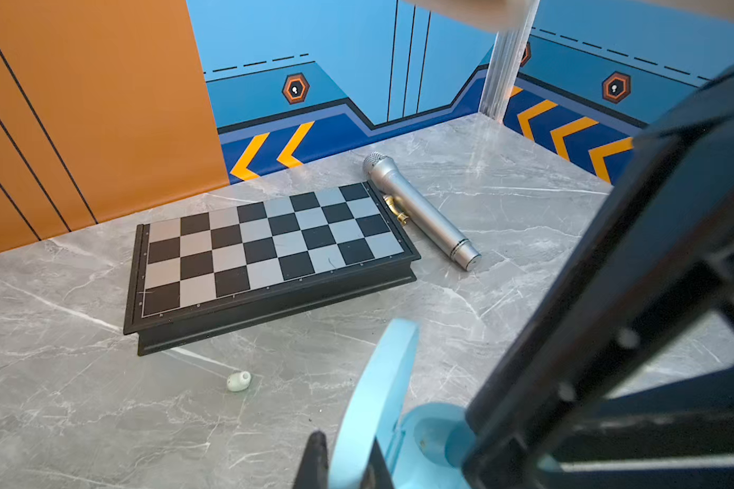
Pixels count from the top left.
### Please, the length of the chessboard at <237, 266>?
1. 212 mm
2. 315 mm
2

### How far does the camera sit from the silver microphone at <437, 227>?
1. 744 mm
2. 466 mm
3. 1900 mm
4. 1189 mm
2

